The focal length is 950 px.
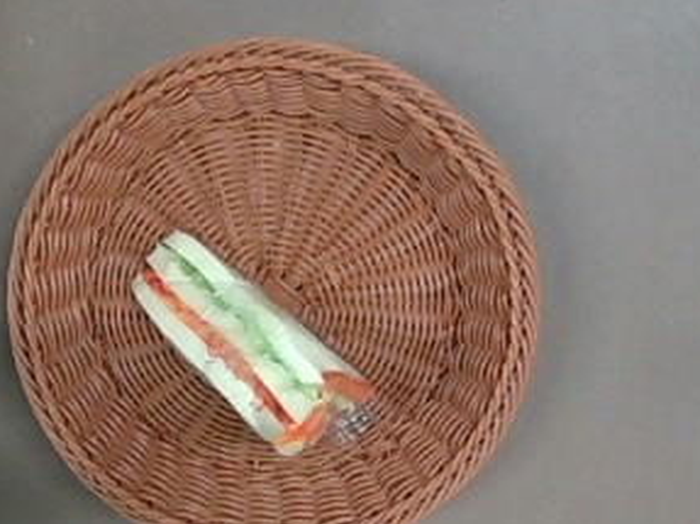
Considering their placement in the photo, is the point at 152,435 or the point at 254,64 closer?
the point at 254,64

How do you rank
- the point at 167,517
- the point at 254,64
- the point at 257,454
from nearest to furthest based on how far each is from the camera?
the point at 254,64 → the point at 167,517 → the point at 257,454

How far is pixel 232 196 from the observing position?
546 millimetres

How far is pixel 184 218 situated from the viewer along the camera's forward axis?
0.548m

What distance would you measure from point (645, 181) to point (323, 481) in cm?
25.8

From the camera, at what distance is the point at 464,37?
556 mm

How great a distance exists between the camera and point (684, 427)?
59.7cm

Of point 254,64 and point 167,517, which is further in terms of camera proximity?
point 167,517

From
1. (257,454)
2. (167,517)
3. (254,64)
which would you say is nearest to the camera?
(254,64)

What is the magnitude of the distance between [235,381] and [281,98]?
159 mm

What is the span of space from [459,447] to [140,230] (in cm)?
22.3

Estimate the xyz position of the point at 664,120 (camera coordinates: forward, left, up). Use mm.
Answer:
(569, -178, 79)

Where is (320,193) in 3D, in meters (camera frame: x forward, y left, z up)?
(0.547, 0.018, 0.038)

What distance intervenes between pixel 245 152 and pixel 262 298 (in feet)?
0.299

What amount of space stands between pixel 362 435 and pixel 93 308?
0.587 ft

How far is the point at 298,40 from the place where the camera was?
0.552 metres

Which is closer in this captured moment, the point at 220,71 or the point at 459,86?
the point at 220,71

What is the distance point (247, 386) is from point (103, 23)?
230mm

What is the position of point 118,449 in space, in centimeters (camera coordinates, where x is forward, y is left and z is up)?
(54.5, 13.8, -11.1)

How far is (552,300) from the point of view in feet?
1.908

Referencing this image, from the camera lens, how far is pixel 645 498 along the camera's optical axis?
603 mm

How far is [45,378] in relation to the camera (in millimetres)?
521

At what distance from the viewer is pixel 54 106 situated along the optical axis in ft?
1.810
